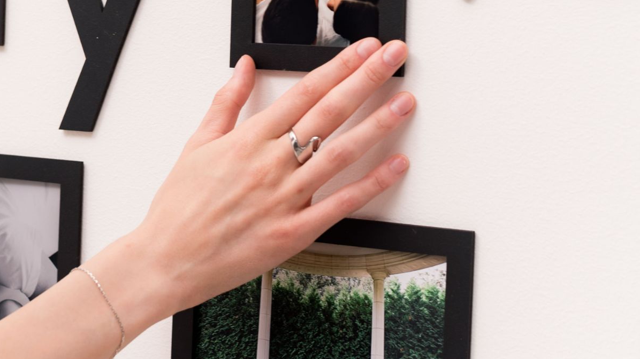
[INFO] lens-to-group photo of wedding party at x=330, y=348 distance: 0.708 m.
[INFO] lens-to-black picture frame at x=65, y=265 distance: 0.747 m.
